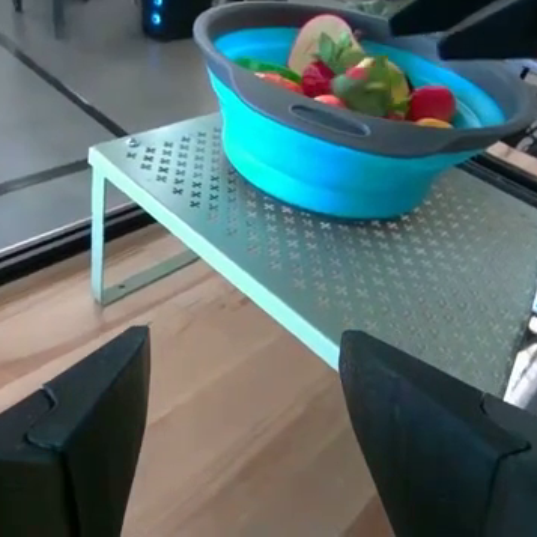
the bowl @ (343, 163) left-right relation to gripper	Right
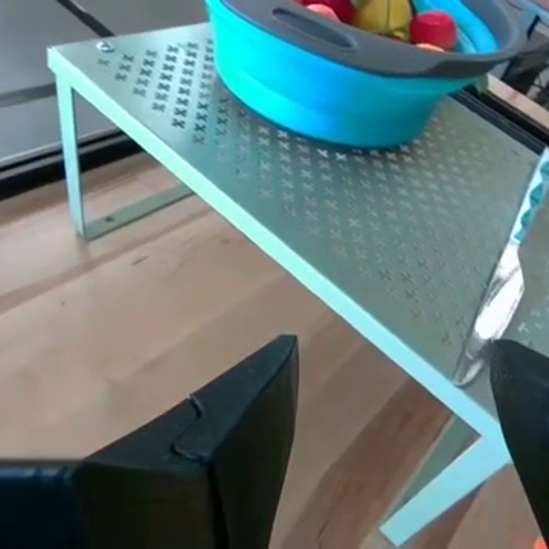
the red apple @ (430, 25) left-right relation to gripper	Right
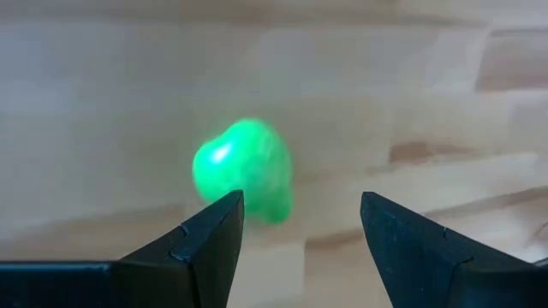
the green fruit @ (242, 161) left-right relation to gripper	Left
